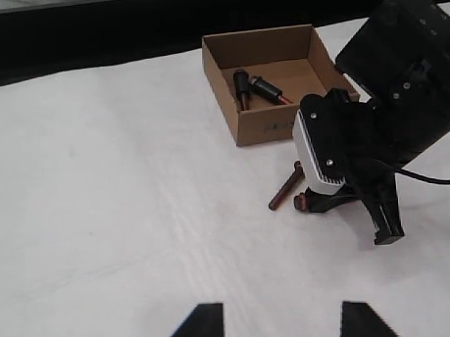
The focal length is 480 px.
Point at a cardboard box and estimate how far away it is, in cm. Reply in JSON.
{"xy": [258, 126], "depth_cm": 52.4}
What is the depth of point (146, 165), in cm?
51.0
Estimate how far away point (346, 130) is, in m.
0.350
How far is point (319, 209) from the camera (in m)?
0.482
